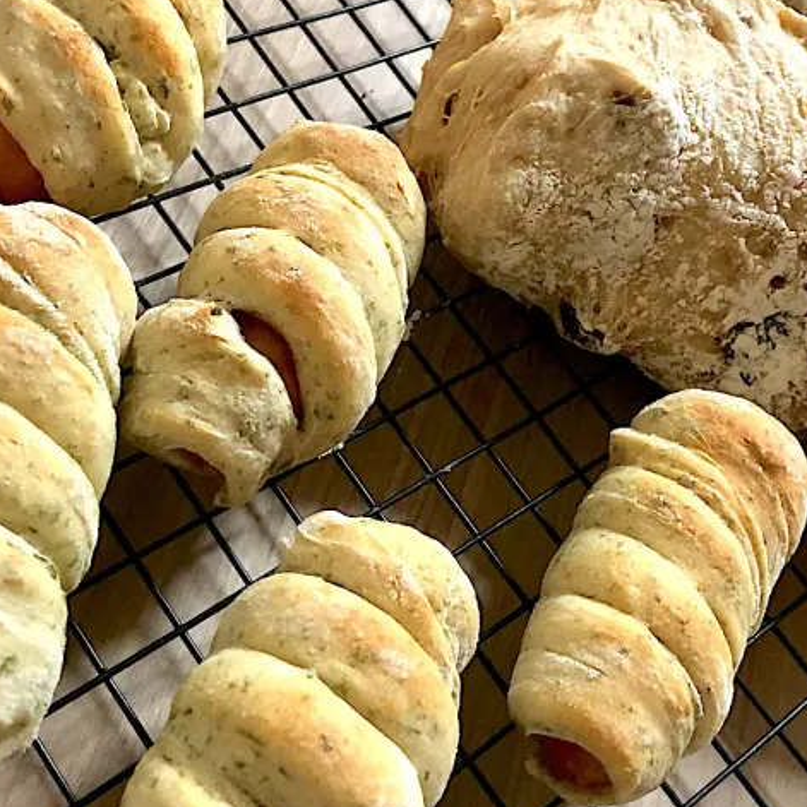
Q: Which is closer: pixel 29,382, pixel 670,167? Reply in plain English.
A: Comparing pixel 29,382 and pixel 670,167, the smaller distance from the camera belongs to pixel 29,382.
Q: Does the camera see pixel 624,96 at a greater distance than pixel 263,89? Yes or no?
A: No
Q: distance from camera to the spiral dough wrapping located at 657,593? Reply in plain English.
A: The range from the camera to the spiral dough wrapping located at 657,593 is 33.9 cm.
